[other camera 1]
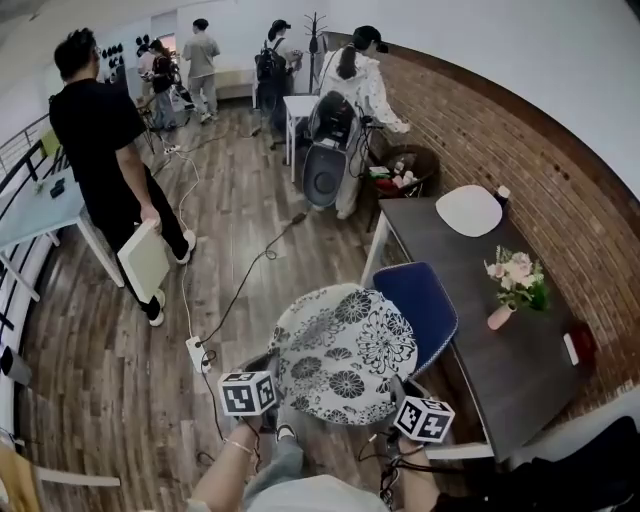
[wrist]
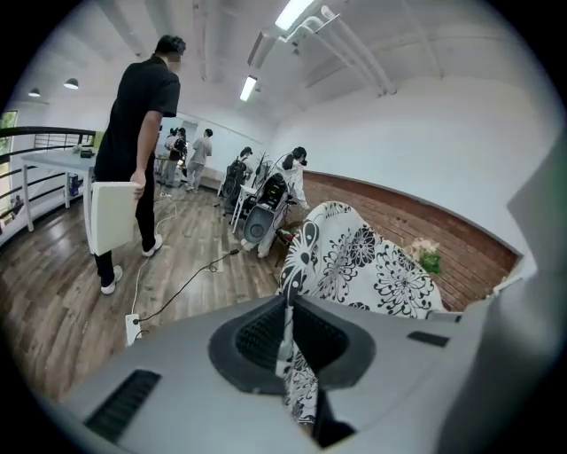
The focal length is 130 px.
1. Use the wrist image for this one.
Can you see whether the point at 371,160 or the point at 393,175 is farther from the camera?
the point at 371,160
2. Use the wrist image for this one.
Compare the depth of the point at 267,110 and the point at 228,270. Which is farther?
the point at 267,110
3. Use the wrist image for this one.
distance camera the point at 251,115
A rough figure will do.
11 ft
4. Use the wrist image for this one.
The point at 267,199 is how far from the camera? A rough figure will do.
5 ft
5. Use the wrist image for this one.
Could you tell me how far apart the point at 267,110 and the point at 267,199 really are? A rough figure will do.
12 ft
